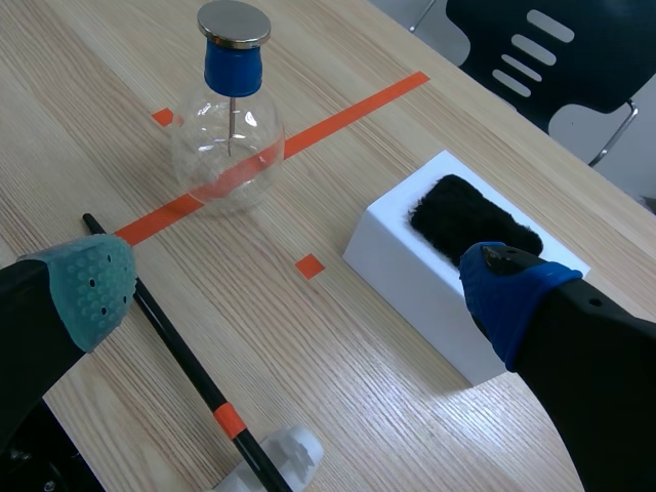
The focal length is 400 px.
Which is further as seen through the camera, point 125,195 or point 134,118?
point 134,118

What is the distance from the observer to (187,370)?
10.60 inches

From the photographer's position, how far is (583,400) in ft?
0.244

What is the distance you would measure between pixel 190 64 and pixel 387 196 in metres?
0.301

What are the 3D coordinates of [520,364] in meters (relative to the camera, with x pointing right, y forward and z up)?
(0.043, 0.093, -0.028)

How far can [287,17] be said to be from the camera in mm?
541

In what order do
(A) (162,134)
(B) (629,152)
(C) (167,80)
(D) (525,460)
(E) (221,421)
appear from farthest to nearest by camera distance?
(B) (629,152) > (C) (167,80) > (A) (162,134) > (D) (525,460) > (E) (221,421)

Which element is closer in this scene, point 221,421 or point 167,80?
point 221,421

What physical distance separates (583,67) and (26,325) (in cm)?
104.0

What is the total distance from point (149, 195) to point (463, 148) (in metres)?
0.350

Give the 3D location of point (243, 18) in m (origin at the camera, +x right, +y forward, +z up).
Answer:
(-0.059, 0.258, 0.146)

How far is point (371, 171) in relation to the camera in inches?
16.83

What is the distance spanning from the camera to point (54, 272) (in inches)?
3.22

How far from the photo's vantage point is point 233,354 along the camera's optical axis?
301 mm

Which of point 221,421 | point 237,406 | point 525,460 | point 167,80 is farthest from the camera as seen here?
point 167,80

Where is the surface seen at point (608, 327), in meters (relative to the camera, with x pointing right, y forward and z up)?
(0.047, 0.068, -0.015)

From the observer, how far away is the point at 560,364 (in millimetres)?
80

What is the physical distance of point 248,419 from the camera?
28.0cm

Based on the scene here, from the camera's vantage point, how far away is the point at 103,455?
25.1 centimetres

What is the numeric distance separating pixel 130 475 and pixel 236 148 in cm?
23.0

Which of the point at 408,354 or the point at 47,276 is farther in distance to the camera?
the point at 408,354

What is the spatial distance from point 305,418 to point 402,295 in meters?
0.120

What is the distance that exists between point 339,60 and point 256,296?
344 millimetres
